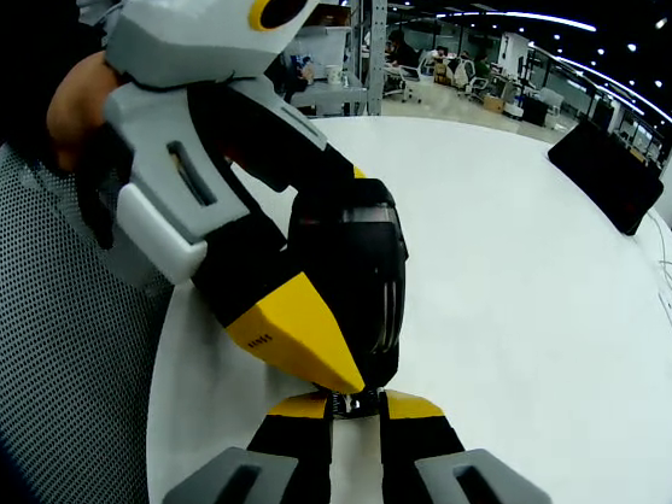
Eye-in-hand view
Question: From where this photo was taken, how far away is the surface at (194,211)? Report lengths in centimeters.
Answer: About 6.6 centimeters from the camera.

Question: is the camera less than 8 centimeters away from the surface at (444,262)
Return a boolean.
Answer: False

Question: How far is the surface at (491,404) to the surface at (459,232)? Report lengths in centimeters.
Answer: About 14.1 centimeters apart.

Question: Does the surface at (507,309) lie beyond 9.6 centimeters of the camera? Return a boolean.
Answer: True

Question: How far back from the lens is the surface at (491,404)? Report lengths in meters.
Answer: The depth is 0.105 meters.

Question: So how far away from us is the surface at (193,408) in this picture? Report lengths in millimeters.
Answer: It's 112 millimeters away.

